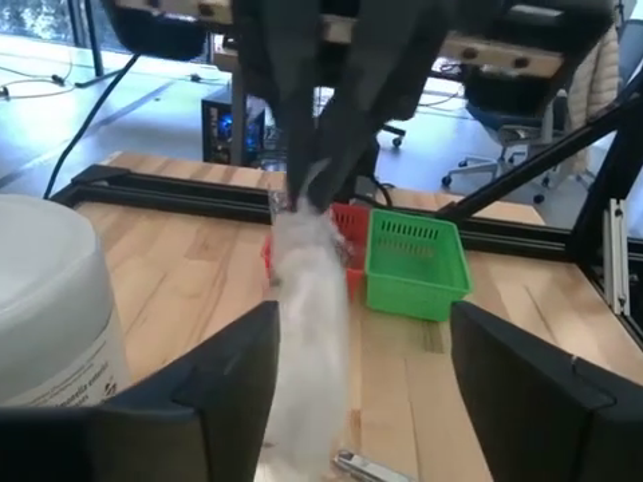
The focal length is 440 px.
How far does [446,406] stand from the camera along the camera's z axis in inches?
15.12

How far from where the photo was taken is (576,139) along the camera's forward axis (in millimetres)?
528

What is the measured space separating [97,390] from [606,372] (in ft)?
0.581

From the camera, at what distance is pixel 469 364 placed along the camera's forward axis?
0.092 meters

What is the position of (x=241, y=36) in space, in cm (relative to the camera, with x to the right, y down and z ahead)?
(-2.8, -7.2, 15.4)

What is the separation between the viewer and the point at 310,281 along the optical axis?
13.8cm

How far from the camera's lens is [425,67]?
0.152 metres

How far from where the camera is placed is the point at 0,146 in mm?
2786

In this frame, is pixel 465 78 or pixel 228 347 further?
pixel 465 78

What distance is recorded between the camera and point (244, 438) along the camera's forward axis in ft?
0.244

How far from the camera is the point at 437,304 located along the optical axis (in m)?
0.460

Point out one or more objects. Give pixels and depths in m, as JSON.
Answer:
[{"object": "packet", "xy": [308, 315], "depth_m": 0.137}]

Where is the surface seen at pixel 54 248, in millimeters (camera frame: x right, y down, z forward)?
(-102, 3, 167)

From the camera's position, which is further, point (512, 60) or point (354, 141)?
point (512, 60)

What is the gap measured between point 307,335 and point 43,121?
12.502 ft

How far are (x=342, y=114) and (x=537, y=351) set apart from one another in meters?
0.090

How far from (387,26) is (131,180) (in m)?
0.614

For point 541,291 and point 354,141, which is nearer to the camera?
point 354,141
